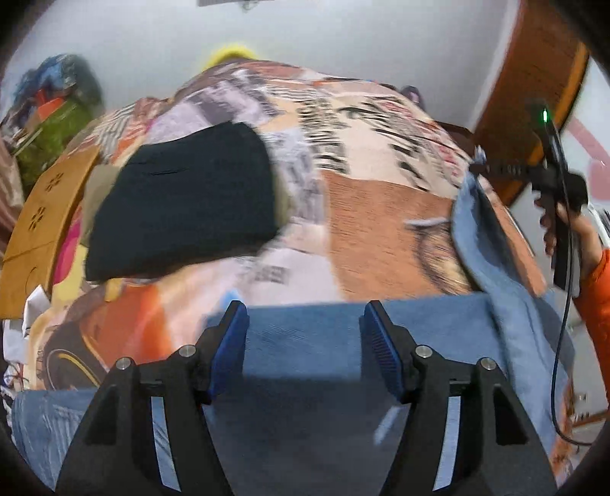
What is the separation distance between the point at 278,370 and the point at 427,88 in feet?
6.511

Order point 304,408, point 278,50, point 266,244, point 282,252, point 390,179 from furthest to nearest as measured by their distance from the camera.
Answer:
point 278,50 > point 390,179 > point 266,244 > point 282,252 > point 304,408

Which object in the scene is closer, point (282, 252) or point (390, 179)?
point (282, 252)

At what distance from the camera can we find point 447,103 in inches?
56.51

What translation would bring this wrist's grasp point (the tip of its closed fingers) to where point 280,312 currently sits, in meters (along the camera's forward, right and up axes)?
(0.002, -0.015, -0.004)

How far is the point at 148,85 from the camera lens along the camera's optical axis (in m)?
0.893

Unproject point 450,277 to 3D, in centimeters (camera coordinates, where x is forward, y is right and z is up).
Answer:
(20.7, 14.8, -3.2)

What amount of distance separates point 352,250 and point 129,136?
2.646 ft

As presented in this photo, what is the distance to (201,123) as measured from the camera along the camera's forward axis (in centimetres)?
38.9

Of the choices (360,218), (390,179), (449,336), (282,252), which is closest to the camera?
(449,336)

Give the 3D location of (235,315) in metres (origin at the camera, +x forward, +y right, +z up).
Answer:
(0.097, -0.032, -0.031)

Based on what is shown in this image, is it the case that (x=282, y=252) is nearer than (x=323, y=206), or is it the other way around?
(x=282, y=252)

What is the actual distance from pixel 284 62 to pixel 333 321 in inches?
57.79

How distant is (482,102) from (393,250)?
2.275 meters

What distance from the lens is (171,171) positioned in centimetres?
24.6

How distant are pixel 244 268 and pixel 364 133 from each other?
26.3 cm

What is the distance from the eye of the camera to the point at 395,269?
21.1cm

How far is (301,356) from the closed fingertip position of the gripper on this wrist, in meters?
0.030

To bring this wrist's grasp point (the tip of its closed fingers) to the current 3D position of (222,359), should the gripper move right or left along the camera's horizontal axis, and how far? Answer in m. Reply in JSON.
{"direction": "left", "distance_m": 0.030}

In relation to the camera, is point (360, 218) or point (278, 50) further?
point (278, 50)

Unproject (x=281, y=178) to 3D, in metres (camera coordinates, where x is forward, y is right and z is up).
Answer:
(0.282, -0.031, 0.084)

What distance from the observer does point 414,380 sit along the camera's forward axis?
0.200 feet

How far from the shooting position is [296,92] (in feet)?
1.520

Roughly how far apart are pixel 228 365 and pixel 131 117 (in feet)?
3.047

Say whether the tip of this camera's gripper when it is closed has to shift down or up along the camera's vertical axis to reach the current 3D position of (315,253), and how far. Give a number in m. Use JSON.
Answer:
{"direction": "up", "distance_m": 0.028}

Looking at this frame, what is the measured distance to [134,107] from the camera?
22.69 inches

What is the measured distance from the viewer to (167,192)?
0.227 meters
